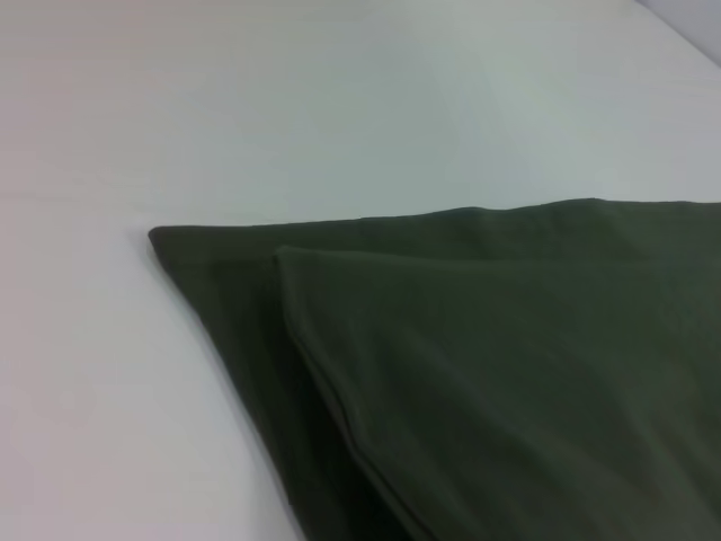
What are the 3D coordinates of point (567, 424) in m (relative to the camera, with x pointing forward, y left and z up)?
(0.289, -0.090, -0.063)

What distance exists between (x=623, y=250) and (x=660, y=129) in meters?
0.255

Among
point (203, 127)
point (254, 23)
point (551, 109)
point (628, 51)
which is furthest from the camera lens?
point (628, 51)

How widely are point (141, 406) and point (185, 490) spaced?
33 millimetres

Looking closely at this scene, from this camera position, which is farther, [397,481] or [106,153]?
[106,153]

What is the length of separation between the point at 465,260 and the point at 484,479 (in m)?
0.128

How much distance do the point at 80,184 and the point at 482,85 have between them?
0.348 meters

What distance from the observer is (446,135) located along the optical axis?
17.77 inches

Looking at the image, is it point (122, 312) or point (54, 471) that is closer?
point (54, 471)

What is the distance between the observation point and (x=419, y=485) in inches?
9.38

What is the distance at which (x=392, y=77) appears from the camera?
0.488 m

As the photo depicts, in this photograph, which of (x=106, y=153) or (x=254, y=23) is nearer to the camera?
(x=106, y=153)

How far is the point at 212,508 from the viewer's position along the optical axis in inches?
8.12

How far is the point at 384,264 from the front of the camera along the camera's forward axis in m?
0.321

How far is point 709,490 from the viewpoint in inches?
11.60

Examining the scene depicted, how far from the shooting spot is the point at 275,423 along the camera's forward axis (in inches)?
9.30

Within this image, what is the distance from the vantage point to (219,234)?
0.296 metres

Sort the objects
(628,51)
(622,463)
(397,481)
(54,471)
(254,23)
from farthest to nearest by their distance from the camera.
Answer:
1. (628,51)
2. (254,23)
3. (622,463)
4. (397,481)
5. (54,471)

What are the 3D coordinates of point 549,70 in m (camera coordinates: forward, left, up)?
(0.625, -0.177, 0.184)

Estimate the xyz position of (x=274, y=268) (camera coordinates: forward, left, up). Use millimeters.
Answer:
(292, 33, 2)

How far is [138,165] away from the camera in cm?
31.1

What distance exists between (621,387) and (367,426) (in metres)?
0.138

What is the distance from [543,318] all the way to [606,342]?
0.112 ft
